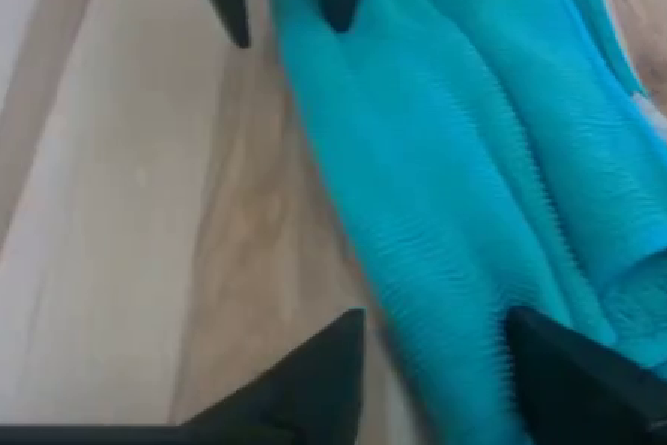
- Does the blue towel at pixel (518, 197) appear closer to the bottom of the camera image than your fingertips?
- No.
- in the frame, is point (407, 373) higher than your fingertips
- No.
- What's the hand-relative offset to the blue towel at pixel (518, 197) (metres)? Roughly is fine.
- 0.02m right, 0.02m up and 0.03m forward in the gripper frame.
